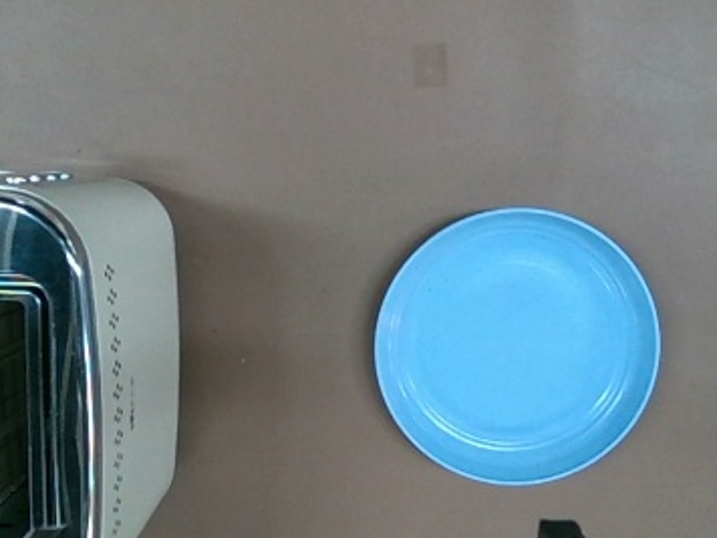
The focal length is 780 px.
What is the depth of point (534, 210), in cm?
53.5
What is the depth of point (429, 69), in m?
0.545
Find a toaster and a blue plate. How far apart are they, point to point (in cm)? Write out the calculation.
Toaster: pixel (39, 277), depth ≈ 38.1 cm
Blue plate: pixel (518, 323), depth ≈ 56.0 cm
Gap in the image plane ≈ 27.3 cm
Depth gap = 56.0 − 38.1 = 17.9 cm
Total distance = √(gap in the image plane² + depth gap²) = √(27.3² + 17.9²) = 32.6 cm
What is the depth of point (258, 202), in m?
0.559
